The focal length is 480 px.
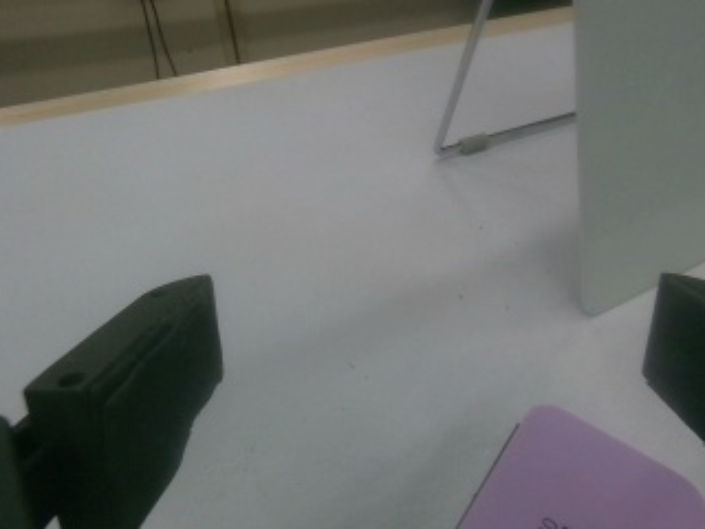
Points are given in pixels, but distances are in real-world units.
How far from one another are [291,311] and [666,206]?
0.172 m

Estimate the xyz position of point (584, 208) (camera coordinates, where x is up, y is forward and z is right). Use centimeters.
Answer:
(2.2, 18.2, 9.2)

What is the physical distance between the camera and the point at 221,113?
0.363m

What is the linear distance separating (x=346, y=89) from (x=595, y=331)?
27.8 cm

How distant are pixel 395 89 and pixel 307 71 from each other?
82mm

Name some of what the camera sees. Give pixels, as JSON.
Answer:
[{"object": "purple block", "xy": [584, 477]}]

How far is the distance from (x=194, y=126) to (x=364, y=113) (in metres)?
0.122

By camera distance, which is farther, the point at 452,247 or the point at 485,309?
the point at 452,247

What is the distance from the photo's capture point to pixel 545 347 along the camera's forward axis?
0.192m

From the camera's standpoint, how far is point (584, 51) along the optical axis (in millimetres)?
158

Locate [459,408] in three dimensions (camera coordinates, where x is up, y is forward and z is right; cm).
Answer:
(-5.3, 17.5, 4.0)

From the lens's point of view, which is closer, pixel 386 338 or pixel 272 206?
pixel 386 338

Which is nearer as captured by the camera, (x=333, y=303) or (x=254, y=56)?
(x=333, y=303)

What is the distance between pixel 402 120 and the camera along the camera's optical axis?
13.72 inches

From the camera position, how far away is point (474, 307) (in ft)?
0.692

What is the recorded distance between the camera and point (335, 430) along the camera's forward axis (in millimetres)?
171

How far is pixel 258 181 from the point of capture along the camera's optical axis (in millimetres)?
294

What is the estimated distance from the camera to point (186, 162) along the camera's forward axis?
31.5 centimetres
